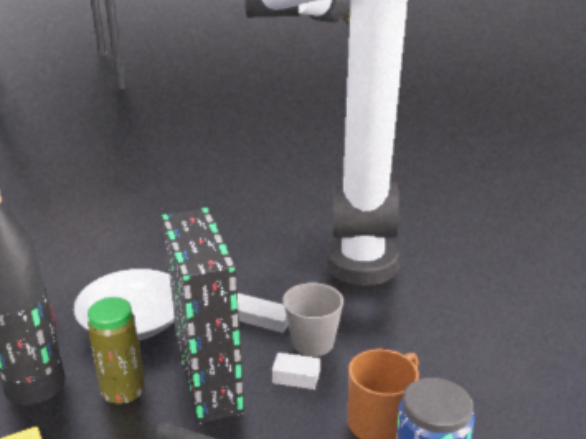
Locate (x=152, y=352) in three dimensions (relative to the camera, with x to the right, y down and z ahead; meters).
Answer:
(-0.210, 0.199, 1.051)

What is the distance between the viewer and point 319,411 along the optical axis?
3.117ft

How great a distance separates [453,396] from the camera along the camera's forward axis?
826 mm

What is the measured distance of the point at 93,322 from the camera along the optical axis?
891mm

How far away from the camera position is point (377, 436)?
89.5cm

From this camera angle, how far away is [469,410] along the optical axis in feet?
2.654

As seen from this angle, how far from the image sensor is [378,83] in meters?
0.993

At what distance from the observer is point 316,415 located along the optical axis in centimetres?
94.5

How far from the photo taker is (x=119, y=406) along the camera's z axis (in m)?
0.952

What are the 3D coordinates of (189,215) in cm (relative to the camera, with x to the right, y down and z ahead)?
(-13.8, -0.5, 93.6)

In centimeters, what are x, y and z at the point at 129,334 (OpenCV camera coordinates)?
(-21.2, 14.9, 90.9)

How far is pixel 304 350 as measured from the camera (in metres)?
1.043
